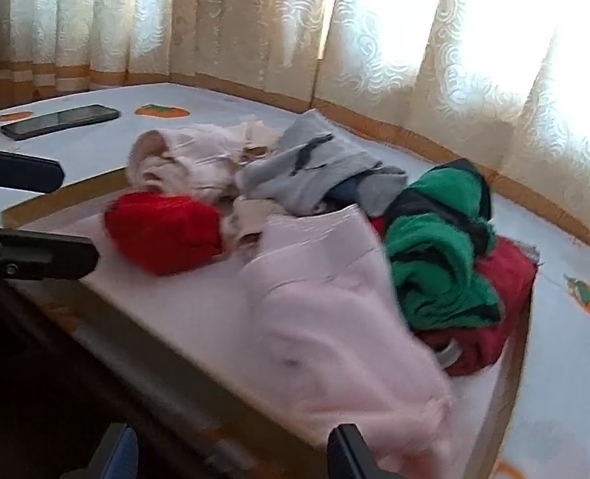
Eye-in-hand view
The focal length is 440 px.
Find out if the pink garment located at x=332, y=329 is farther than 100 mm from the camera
yes
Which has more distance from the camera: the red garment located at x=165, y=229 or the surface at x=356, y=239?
red garment located at x=165, y=229
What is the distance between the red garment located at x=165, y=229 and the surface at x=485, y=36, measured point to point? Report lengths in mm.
519
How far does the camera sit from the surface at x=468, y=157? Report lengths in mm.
615
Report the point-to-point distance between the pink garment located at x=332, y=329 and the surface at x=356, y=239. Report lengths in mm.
49
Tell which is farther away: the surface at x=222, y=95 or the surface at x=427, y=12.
surface at x=222, y=95
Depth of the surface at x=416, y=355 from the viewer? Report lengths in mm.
178
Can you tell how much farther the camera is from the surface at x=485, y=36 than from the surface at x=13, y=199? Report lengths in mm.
206
